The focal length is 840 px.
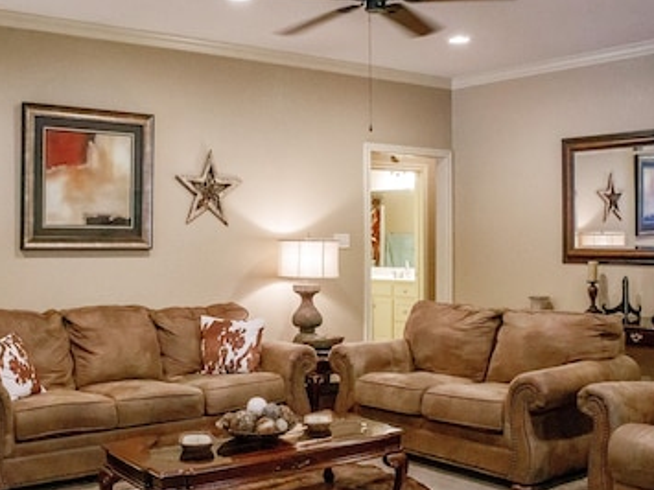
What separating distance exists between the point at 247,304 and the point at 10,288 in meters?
1.71

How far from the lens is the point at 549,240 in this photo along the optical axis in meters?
6.65

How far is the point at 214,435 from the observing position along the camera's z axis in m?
3.86

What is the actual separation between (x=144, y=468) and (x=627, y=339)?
3.65 m

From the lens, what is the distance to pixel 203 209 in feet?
19.1

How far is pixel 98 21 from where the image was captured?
519 centimetres

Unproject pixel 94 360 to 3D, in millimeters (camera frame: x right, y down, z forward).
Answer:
(-1374, 681, 4882)

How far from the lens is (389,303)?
8328mm

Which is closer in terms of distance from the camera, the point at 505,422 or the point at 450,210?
the point at 505,422

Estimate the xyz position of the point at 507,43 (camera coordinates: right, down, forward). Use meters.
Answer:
(1.23, -1.38, 5.95)

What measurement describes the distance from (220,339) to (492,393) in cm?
172

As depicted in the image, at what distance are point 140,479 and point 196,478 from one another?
238 mm

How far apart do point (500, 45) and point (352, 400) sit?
2.70m

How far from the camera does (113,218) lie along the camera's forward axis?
5.37 metres

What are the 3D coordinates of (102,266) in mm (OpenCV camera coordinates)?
(-1451, 136, 5354)

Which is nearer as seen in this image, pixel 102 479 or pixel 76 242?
pixel 102 479

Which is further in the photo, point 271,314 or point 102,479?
point 271,314

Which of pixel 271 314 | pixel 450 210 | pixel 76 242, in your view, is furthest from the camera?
pixel 450 210

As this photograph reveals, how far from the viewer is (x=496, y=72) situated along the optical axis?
273 inches

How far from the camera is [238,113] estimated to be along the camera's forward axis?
236 inches

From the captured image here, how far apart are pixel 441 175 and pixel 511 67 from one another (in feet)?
3.50

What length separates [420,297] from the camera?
7627mm

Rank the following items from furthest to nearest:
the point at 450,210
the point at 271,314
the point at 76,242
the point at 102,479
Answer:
the point at 450,210
the point at 271,314
the point at 76,242
the point at 102,479
